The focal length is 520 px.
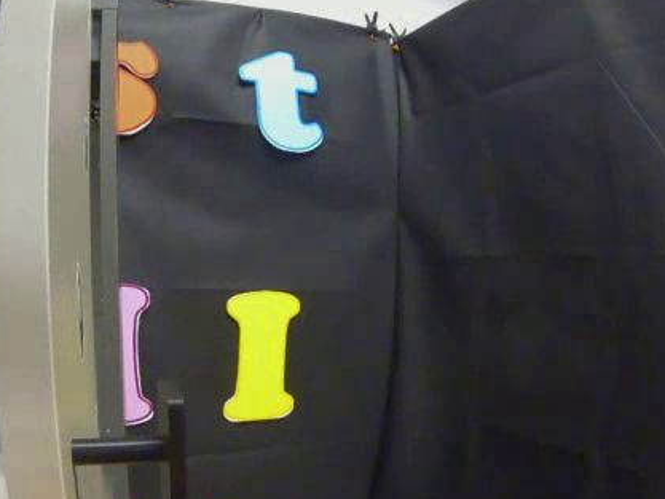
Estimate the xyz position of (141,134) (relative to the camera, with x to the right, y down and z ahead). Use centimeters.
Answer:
(-35.3, -26.0, 93.4)

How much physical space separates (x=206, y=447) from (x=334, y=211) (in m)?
0.61

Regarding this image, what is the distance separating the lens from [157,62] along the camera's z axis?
0.97 meters

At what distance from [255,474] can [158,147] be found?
781 mm

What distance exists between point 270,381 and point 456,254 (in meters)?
0.47

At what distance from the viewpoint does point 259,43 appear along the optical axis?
3.577 ft

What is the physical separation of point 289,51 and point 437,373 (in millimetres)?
860

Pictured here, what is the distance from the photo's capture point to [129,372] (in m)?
0.86

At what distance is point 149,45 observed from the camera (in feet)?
3.18

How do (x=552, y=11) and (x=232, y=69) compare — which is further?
(x=232, y=69)

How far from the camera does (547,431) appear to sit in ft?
2.59

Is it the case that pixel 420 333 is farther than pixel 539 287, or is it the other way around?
pixel 420 333

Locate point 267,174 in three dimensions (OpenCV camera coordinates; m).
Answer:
(-0.127, -0.175, 1.049)

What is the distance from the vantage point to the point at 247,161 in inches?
40.68

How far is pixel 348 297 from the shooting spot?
1.11 metres

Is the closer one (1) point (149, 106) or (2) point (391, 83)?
(1) point (149, 106)

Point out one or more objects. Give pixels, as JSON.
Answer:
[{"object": "pale grey cabinet door", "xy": [37, 228]}]

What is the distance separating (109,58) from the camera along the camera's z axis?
16.25 inches
